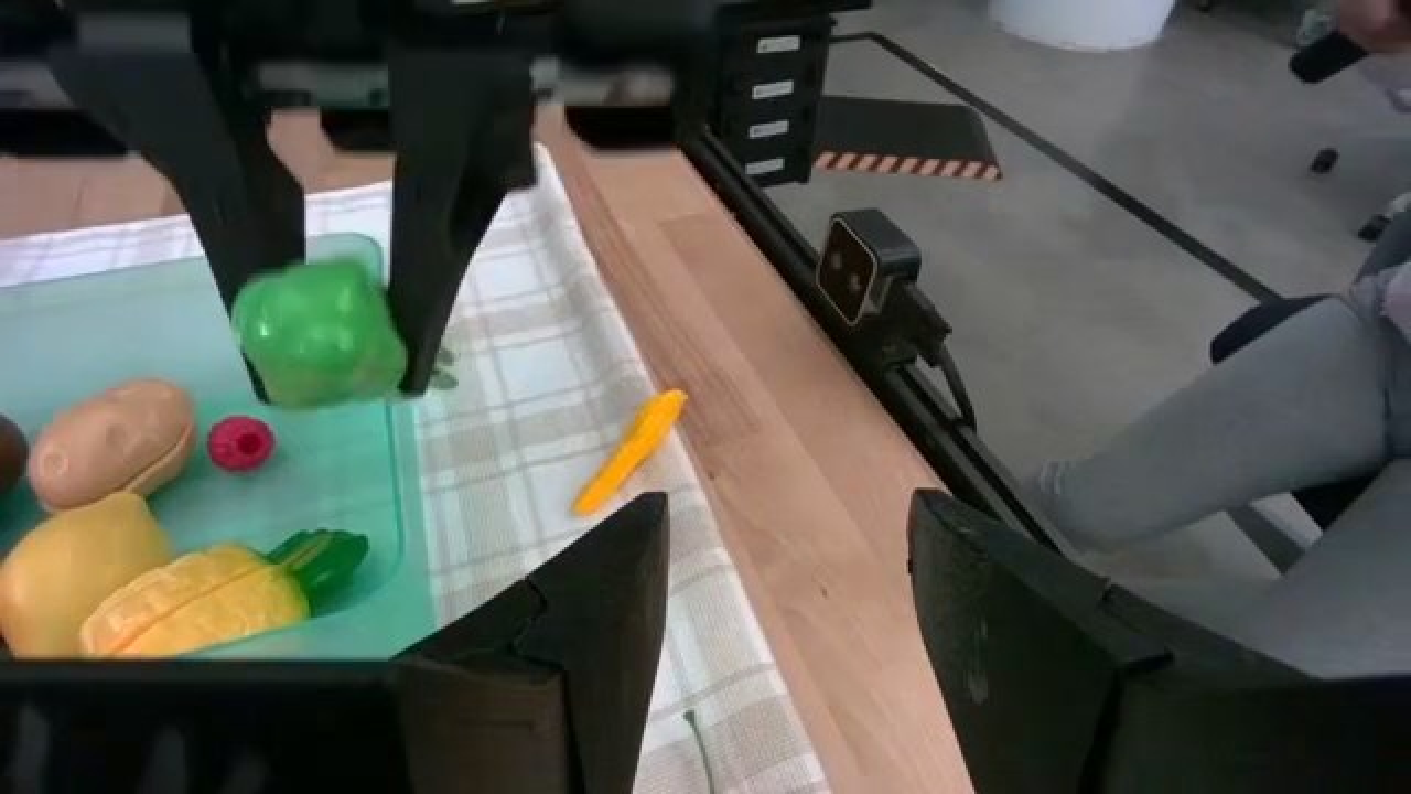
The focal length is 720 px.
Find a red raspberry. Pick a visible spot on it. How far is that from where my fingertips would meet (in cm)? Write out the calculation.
Where the fingertips would meet: at (778, 529), depth ≈ 11.0 cm
Red raspberry: at (243, 437), depth ≈ 28.7 cm
Forward = object depth − fingertip depth = 28.7 − 11.0 = 17.7 cm
Right of the fingertips ≈ -20.0 cm
Down from the fingertips ≈ -0.6 cm
Straight-line distance = √(forward² + right² + down²) = √(17.7² + (-20.0)² + (-0.6)²) = 26.7 cm
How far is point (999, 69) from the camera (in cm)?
285.1
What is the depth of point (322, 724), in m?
0.035
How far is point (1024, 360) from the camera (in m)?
1.659
